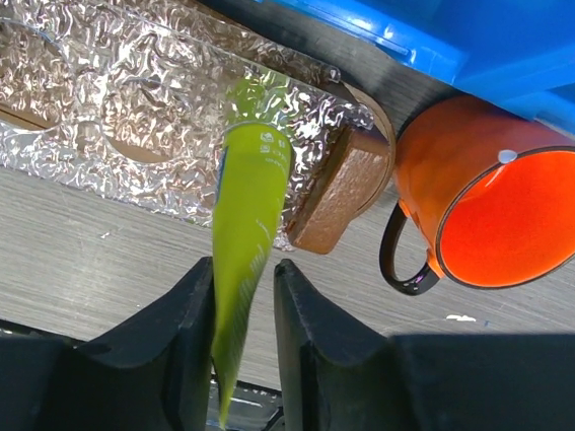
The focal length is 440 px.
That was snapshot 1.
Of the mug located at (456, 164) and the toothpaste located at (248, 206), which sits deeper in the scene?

The mug

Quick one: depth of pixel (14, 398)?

Approx. 3.0 centimeters

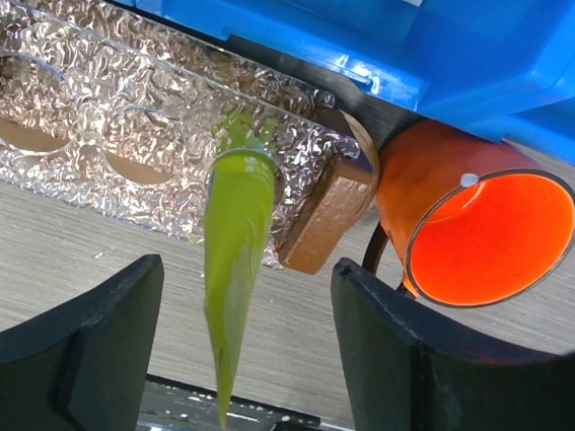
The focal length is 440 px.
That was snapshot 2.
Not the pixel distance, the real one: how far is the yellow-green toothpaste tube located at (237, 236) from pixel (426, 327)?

Approx. 7.0 centimeters

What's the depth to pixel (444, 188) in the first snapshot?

Approx. 22.7 centimeters

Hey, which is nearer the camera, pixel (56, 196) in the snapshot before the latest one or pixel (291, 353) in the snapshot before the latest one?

Pixel (291, 353) in the snapshot before the latest one

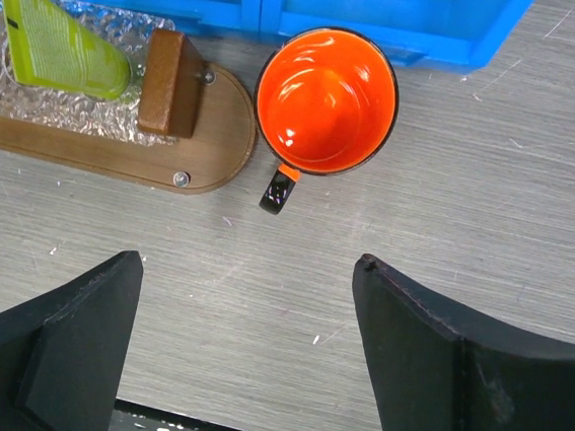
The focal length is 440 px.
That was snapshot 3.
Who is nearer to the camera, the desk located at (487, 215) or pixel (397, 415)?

Pixel (397, 415)

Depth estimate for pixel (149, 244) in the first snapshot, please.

Approx. 31.2 centimeters

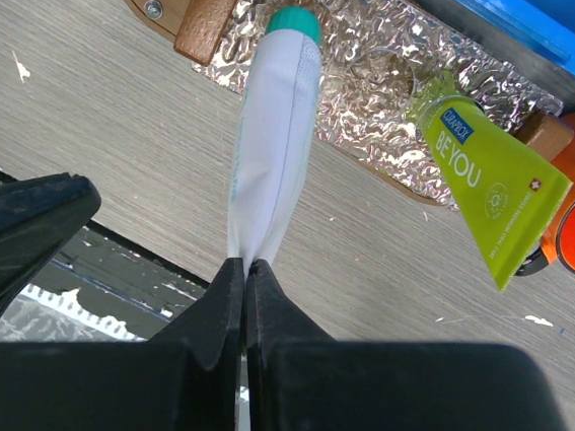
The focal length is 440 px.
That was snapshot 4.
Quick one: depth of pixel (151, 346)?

Approx. 3.4 centimeters

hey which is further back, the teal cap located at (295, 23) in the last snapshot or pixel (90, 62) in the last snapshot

Pixel (90, 62) in the last snapshot

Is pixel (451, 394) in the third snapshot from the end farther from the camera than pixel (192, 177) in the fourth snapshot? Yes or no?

No

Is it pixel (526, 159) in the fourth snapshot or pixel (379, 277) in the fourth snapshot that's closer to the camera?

Pixel (526, 159) in the fourth snapshot

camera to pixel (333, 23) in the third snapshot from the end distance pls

Approx. 24.0 centimeters

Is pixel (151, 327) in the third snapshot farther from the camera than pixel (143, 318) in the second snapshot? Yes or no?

Yes

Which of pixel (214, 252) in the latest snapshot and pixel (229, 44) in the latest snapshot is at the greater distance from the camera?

Pixel (214, 252) in the latest snapshot

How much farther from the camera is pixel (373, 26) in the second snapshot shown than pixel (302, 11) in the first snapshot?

5.7 centimeters

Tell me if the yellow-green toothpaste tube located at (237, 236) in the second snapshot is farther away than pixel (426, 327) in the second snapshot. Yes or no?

Yes

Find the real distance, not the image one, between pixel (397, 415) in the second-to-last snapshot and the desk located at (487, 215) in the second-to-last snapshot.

Approx. 29.5 centimeters

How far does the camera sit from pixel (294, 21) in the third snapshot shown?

Approx. 28.6 centimeters

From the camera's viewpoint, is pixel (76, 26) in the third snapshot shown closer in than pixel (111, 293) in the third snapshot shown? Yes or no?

No

